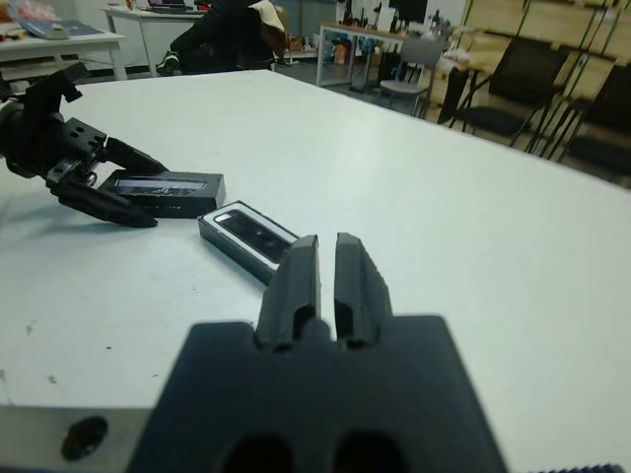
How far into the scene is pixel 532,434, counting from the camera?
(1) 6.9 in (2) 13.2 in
1
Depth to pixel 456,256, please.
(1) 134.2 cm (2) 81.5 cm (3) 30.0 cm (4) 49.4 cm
3
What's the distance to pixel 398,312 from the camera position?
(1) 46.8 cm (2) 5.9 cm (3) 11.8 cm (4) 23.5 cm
4
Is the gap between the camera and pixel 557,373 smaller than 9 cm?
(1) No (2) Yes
1
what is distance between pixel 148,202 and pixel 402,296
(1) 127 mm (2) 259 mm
2
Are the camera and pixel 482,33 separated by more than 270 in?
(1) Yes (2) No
2
